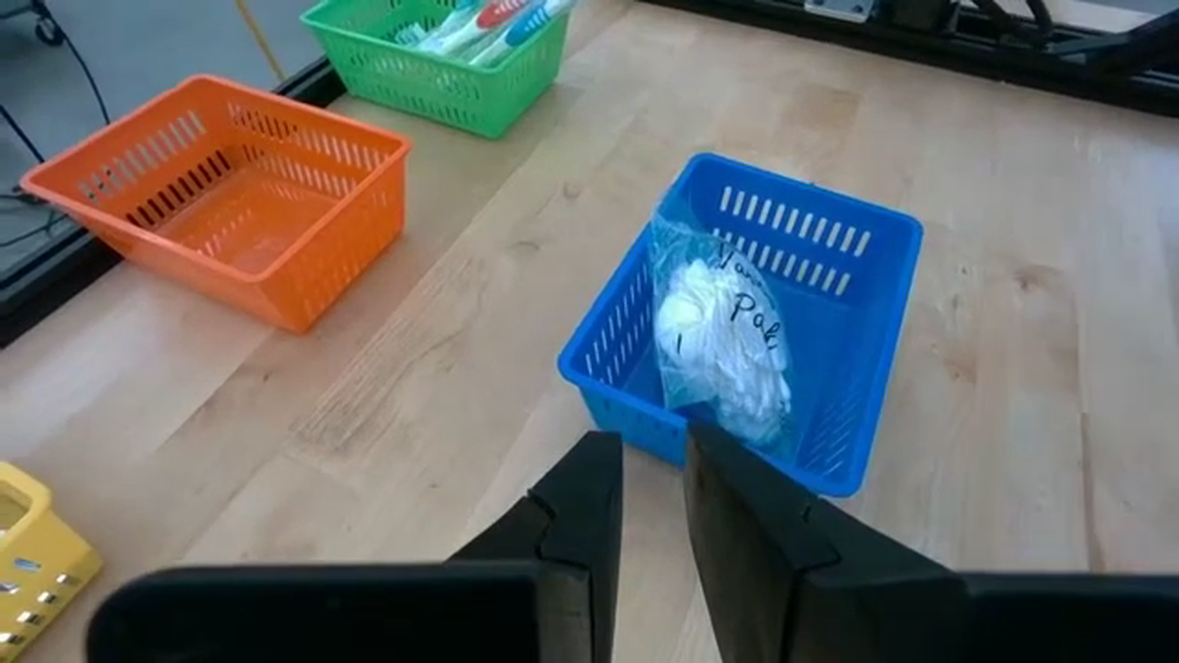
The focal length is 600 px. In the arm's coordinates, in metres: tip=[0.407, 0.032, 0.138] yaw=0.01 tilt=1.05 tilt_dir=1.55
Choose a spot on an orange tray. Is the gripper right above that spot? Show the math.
Orange tray: at (234, 185)
Spot straight below the gripper: (605, 637)
Gap right in the image ≈ -0.223 m
Gap up in the image ≈ 0.248 m
Image right, in the arm's axes = (cos(yaw), sin(yaw)) = (cos(0.01), sin(0.01)) = (1.000, 0.010)
Image up, in the arm's axes = (-sin(yaw), cos(yaw)) = (-0.010, 1.000)
Move = gap right × image right + gap up × image up = -0.223 × (1.000, 0.010) + 0.248 × (-0.010, 1.000) = (-0.225, 0.246) m
Target = tip + move = (0.407, 0.032) + (-0.225, 0.246) = (0.182, 0.278) m
Distance to move = √((-0.225)² + 0.246²) = 0.333 m
Lined up (within 0.02 m)? 0.333 ≥ 0.02, so no
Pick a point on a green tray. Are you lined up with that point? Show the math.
Green tray: at (472, 98)
Spot straight below the gripper: (605, 637)
Gap right in the image ≈ -0.081 m
Gap up in the image ≈ 0.299 m
Image right, in the arm's axes = (cos(yaw), sin(yaw)) = (cos(0.01), sin(0.01)) = (1.000, 0.010)
Image up, in the arm's axes = (-sin(yaw), cos(yaw)) = (-0.010, 1.000)
Move = gap right × image right + gap up × image up = -0.081 × (1.000, 0.010) + 0.299 × (-0.010, 1.000) = (-0.084, 0.298) m
Target = tip + move = (0.407, 0.032) + (-0.084, 0.298) = (0.323, 0.330) m
Distance to move = √((-0.084)² + 0.298²) = 0.310 m
Lined up (within 0.02 m)? 0.310 ≥ 0.02, so no
